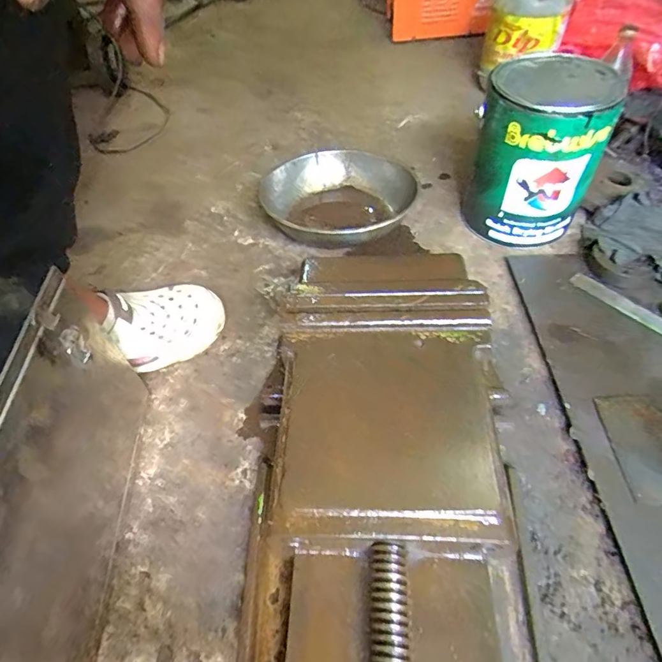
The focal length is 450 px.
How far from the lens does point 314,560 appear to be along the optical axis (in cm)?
35.6

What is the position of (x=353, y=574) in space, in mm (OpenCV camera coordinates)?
(17, 185, 343)

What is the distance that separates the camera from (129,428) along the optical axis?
50.6cm

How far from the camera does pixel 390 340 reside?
1.394ft

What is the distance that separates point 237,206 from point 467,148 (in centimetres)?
42.0

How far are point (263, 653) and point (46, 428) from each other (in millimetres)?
251

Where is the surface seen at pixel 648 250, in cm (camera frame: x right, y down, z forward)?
(42.6, -10.7, 60.7)

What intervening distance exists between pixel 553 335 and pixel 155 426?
1.624 feet

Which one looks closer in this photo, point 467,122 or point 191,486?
point 191,486

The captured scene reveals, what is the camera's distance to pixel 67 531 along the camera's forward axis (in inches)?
14.47

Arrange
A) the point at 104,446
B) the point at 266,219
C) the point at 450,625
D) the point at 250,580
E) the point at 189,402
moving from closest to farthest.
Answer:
1. the point at 450,625
2. the point at 250,580
3. the point at 104,446
4. the point at 189,402
5. the point at 266,219

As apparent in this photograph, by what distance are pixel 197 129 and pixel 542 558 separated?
42.46 inches

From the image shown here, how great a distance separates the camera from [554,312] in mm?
581

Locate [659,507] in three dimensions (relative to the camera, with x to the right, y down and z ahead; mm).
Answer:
(310, 167, 428)

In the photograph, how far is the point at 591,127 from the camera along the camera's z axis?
20.22 inches

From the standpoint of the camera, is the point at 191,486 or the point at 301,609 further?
the point at 191,486

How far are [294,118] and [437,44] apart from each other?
0.450m

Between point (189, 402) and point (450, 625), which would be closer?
point (450, 625)

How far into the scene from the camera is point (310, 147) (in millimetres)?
920

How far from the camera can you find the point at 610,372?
52.3 centimetres

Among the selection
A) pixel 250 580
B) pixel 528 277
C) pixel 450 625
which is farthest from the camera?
pixel 528 277

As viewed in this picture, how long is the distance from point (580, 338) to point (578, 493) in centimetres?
19.4

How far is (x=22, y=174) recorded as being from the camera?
410mm
